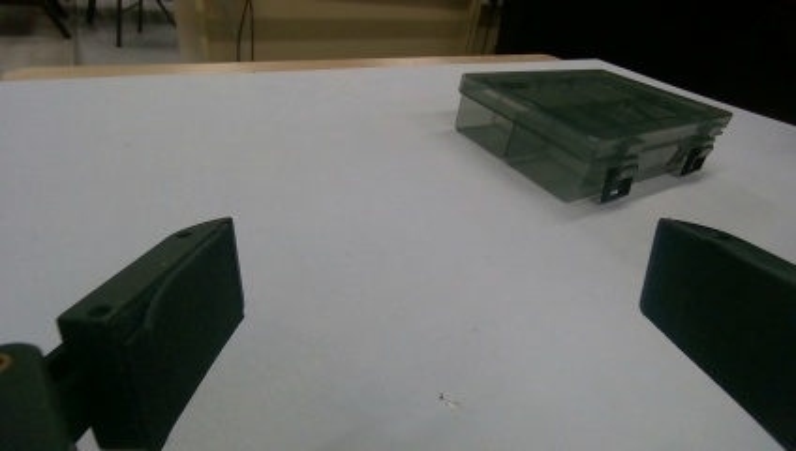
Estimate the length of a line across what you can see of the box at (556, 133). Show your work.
Actual size ~ 20.8 cm
Edge pixels: (456, 129), (711, 141)
Apparent size = sqrt((711 - 456)**2 + (141 - 129)**2) = 255 px
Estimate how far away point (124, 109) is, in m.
0.291
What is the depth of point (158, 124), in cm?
28.0
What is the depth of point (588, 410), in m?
0.149
